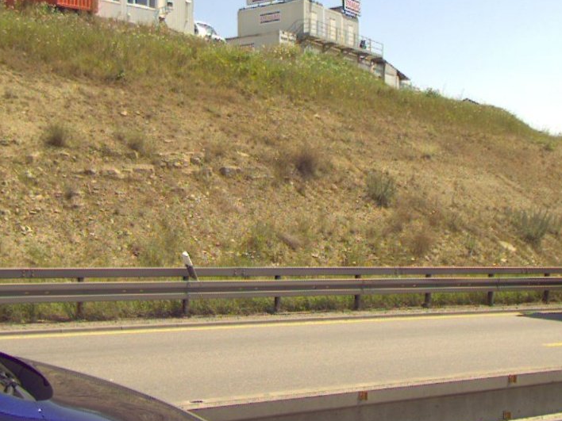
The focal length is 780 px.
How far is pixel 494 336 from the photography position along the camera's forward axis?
481 inches

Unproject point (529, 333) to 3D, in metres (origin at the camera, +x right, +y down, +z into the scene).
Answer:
(3.85, 1.86, 12.61)

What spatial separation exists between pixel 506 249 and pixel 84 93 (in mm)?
14186

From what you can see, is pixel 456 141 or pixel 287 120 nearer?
pixel 287 120

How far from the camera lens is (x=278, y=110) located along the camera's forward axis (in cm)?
2872

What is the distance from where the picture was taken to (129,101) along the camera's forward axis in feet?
81.4

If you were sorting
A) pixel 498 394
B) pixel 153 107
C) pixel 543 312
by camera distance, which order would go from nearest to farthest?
1. pixel 498 394
2. pixel 543 312
3. pixel 153 107

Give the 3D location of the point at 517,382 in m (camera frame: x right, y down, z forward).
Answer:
(1.87, 1.33, 6.41)

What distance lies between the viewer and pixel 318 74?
3297cm

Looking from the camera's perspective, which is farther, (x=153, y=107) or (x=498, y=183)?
(x=498, y=183)

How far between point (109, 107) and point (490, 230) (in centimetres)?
1291

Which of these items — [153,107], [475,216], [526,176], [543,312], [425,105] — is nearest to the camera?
[543,312]

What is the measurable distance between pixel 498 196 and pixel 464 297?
39.9ft

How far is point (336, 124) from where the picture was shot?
1157 inches

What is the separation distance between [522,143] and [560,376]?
3068cm

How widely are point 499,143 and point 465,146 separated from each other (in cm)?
217

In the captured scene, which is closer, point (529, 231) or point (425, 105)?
point (529, 231)

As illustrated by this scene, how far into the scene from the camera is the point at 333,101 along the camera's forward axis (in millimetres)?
31625

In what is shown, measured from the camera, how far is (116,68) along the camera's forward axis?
26.0m

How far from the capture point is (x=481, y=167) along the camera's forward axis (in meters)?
31.4

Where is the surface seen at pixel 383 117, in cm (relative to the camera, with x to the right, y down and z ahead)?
(406, -360, 3234)

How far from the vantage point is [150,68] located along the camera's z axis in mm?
27488

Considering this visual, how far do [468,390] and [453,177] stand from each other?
24.1m
